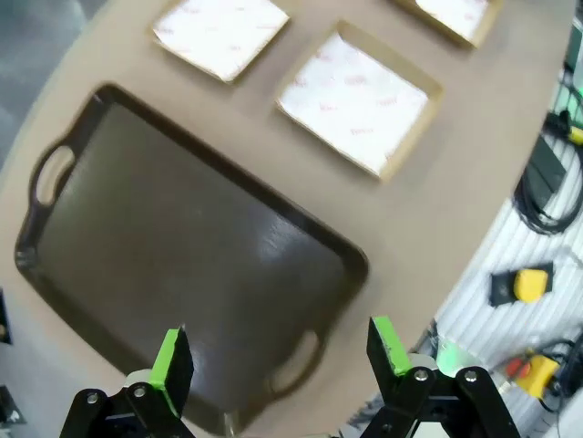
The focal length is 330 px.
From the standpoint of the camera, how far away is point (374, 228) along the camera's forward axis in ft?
1.14

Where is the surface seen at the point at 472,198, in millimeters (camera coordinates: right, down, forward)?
(217, -32, 342)

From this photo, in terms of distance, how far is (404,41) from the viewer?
34.0 centimetres

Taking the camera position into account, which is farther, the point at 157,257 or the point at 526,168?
the point at 526,168

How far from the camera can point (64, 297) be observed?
0.36 meters

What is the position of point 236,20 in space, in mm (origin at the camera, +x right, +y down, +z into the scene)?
(-59, -246, 342)

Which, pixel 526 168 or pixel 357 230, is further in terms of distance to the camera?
pixel 526 168

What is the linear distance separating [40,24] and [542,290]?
1.00 meters

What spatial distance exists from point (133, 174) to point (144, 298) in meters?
0.14

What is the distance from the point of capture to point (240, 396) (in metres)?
0.36

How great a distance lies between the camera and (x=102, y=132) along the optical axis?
351 mm

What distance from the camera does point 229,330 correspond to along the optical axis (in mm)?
354

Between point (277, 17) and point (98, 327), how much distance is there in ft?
1.43

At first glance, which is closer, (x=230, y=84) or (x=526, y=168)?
(x=230, y=84)

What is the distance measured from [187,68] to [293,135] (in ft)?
0.51

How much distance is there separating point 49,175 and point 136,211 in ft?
0.50

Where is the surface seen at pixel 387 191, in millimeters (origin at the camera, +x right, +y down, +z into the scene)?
(111, -38, 346)

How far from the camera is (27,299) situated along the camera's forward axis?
1.206 feet

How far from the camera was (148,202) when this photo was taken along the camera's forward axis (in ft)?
1.15

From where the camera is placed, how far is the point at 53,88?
0.36 metres

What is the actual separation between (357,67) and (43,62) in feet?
1.50
